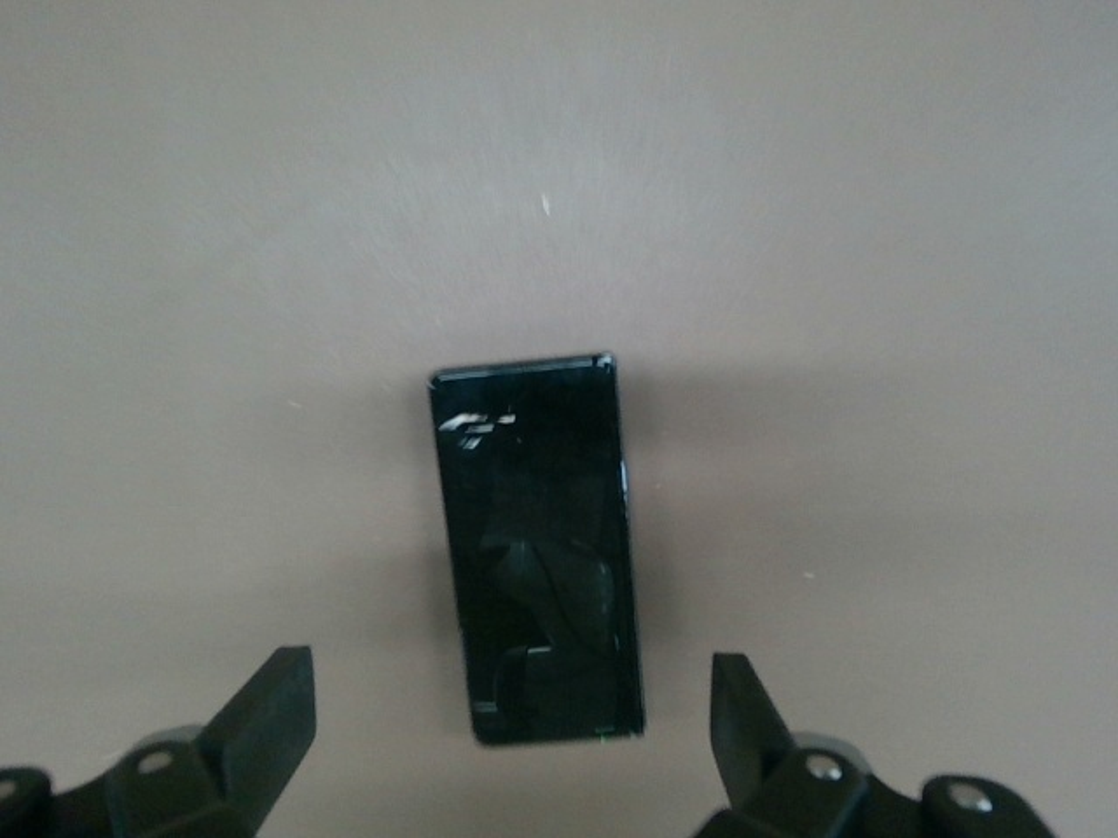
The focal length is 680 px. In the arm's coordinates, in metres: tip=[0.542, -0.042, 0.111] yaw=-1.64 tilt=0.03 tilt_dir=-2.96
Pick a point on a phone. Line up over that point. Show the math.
Phone: at (526, 432)
Going straight down, the gripper lands at: (530, 542)
Gap right in the image ≈ -0.001 m
Gap up in the image ≈ 0.043 m
Image right, in the arm's axes = (cos(yaw), sin(yaw)) = (cos(-1.64), sin(-1.64)) = (-0.069, -0.998)
Image up, in the arm's axes = (-sin(yaw), cos(yaw)) = (0.998, -0.069)
Move = gap right * image right + gap up * image up = -0.001 * (-0.069, -0.998) + 0.043 * (0.998, -0.069) = (0.043, -0.002) m
New position = tip + move = (0.542, -0.042) + (0.043, -0.002) = (0.585, -0.044) m
Distance to move = sqrt(0.043^2 + (-0.002)^2) = 0.043 m
Lined up before the move (within 0.02 m)? 0.043 >= 0.02, so no
